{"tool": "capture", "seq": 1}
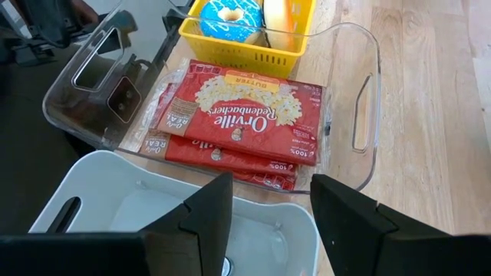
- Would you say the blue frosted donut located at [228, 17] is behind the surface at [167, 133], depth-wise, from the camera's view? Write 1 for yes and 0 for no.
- 1
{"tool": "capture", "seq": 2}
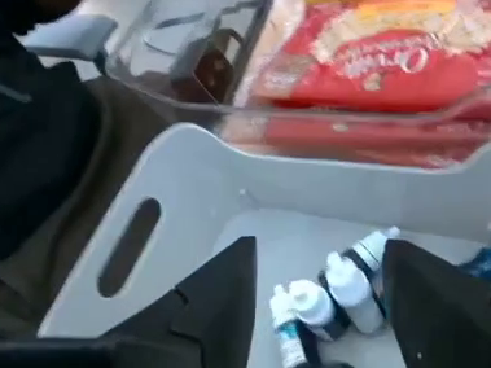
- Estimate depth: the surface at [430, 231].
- 8.5 in
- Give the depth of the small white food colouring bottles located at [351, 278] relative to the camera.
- 7.4 in
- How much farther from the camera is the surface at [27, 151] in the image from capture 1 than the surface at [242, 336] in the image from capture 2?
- 13.7 in
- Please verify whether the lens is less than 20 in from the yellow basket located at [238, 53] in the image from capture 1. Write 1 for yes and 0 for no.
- 1
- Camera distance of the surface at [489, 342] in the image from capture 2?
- 2.3 in
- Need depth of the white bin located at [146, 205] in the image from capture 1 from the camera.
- 10.0 in
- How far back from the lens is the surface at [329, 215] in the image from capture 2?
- 9.8 in
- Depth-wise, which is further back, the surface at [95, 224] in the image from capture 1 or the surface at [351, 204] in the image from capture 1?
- the surface at [95, 224] in the image from capture 1
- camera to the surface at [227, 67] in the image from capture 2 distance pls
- 13.8 in
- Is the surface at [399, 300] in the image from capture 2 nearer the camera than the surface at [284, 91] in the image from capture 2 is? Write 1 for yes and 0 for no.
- 1
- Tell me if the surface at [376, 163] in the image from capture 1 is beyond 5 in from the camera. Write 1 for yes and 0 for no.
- 1
